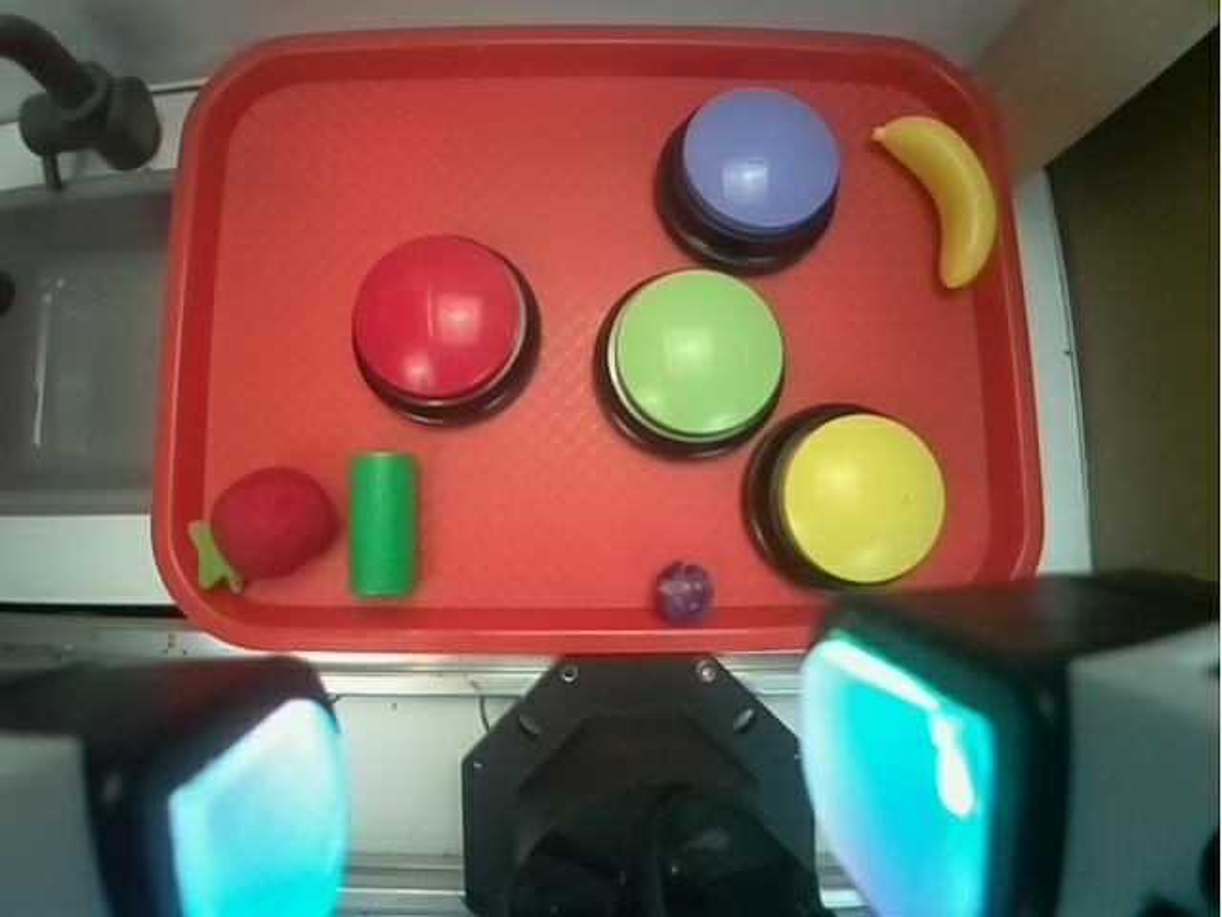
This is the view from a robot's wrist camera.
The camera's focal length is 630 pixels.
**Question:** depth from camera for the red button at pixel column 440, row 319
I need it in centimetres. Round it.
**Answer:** 26

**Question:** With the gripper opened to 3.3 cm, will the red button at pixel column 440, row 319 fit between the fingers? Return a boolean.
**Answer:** false

